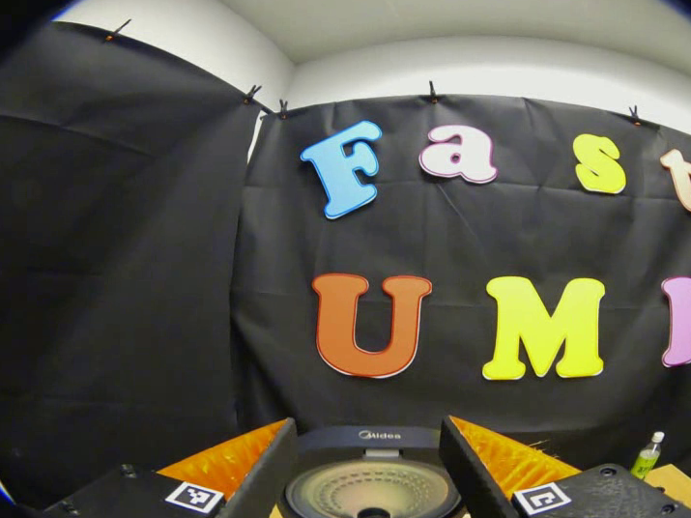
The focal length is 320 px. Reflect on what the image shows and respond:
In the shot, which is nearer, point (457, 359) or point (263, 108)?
point (457, 359)

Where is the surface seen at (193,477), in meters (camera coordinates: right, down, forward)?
(-0.058, 0.085, 0.072)

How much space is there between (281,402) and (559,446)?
789 millimetres

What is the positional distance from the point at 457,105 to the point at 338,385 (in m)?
1.06

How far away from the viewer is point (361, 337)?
764 mm

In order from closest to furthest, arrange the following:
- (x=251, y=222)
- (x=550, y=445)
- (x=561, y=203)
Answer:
(x=550, y=445) < (x=561, y=203) < (x=251, y=222)

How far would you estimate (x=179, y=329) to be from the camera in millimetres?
714

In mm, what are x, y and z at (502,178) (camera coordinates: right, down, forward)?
(440, -277, 779)

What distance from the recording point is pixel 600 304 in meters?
0.60

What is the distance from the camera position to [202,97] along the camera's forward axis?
796 mm

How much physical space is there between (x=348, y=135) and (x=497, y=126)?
489 mm

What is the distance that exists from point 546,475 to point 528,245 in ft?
2.56

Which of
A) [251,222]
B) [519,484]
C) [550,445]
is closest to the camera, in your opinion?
[519,484]

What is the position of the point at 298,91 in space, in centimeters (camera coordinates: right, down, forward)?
(-29.8, -109.4, 150.9)

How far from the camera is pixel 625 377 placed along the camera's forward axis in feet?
1.64

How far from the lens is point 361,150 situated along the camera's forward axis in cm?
92.7

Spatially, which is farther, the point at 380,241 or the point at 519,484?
the point at 380,241

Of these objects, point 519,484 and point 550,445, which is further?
point 550,445

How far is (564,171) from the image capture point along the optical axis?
28.54 inches

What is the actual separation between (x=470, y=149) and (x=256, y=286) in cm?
78.3

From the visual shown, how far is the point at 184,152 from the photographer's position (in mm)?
770

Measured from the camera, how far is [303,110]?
3.470 ft

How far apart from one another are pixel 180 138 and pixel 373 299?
2.557 feet
